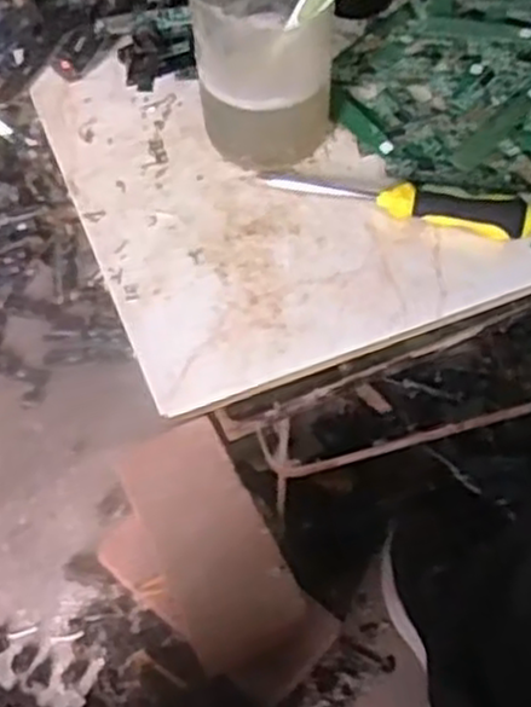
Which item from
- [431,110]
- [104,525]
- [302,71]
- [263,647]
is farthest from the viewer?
[104,525]

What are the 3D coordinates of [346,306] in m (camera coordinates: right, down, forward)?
(0.043, -0.025, 0.483)

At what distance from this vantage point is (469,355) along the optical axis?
36.65 inches

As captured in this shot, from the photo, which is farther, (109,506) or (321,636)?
(109,506)

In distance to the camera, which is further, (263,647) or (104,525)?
(104,525)

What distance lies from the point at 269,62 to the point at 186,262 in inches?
4.41

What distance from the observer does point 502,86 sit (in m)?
0.531

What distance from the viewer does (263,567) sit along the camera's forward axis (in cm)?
74.9

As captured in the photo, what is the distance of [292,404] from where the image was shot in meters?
0.467

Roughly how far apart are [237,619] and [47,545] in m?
0.239

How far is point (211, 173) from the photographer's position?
0.530 metres

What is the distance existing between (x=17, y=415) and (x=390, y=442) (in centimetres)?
41.9

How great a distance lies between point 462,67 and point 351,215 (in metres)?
0.120

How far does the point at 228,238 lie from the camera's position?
19.80 inches

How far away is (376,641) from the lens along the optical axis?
80.6cm

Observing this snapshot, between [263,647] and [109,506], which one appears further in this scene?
[109,506]

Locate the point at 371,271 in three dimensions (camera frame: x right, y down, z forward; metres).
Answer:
(0.058, -0.044, 0.492)

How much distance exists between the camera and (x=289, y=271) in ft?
1.622

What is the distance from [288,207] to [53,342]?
1.769ft

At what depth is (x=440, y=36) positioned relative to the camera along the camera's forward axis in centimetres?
55.9

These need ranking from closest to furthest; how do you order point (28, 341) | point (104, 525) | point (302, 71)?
1. point (302, 71)
2. point (104, 525)
3. point (28, 341)

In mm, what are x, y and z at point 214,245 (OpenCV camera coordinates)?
(-28, -59, 501)

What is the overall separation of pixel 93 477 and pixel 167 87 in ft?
1.560
